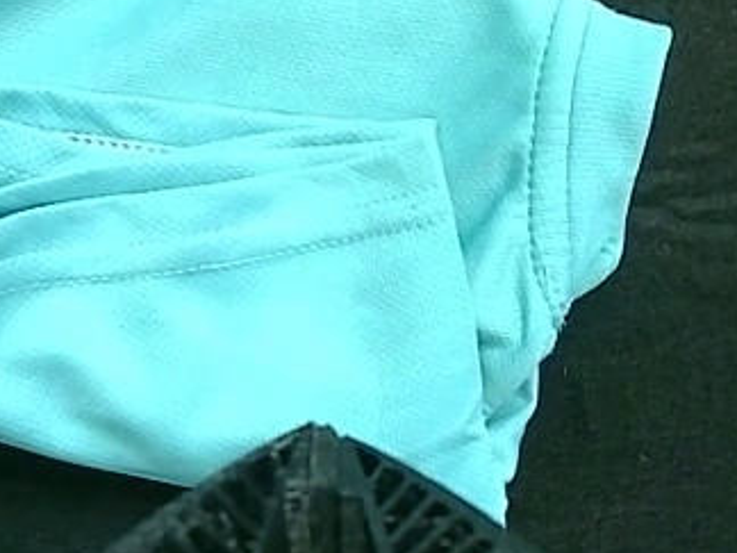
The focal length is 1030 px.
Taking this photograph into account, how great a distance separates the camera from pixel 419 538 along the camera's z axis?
10.9 cm

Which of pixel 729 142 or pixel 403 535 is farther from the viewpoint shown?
pixel 729 142

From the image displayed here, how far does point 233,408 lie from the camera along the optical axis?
0.710 feet

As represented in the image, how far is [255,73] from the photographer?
234 millimetres

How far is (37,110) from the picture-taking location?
0.739 ft

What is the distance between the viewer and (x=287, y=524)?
0.118m

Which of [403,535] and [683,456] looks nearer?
[403,535]

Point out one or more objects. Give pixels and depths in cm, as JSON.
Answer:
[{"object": "shirt", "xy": [112, 105], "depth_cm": 22.7}]

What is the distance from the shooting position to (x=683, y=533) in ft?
0.849

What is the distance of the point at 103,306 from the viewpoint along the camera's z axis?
0.713ft

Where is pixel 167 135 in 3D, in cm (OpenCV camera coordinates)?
(-4.4, -3.1, 22.8)

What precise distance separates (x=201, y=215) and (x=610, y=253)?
0.093 metres

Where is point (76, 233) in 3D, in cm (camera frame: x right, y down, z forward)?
(-6.2, -0.9, 21.9)

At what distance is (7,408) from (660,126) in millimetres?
166

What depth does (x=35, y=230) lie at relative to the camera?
21.7 centimetres

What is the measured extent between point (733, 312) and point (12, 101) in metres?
0.179

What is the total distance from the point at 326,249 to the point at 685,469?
110mm
